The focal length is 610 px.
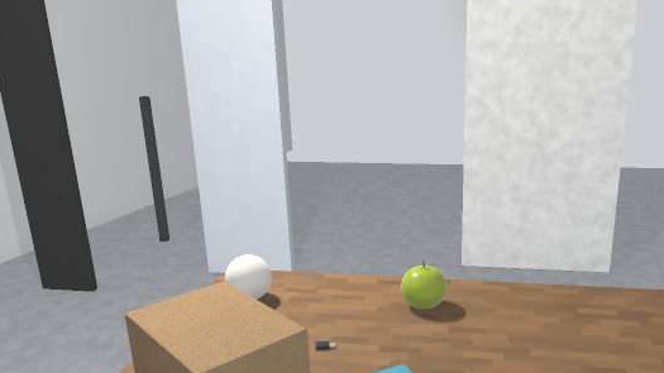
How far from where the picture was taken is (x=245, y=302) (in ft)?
2.201

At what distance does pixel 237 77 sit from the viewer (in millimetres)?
2807

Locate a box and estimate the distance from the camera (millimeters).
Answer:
(220,366), 549 millimeters

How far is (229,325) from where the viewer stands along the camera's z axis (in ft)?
2.040

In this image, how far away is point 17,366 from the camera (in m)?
2.348

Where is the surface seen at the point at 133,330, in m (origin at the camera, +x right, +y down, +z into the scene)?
(-0.208, 0.153, 0.652)

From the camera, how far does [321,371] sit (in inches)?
27.33

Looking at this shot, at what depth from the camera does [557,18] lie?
261.9cm

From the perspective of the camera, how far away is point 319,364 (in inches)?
27.86

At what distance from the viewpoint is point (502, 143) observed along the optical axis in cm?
281.7

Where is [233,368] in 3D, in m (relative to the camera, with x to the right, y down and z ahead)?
(-0.090, 0.168, 0.558)

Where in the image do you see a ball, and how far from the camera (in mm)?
[249, 275], 853 mm
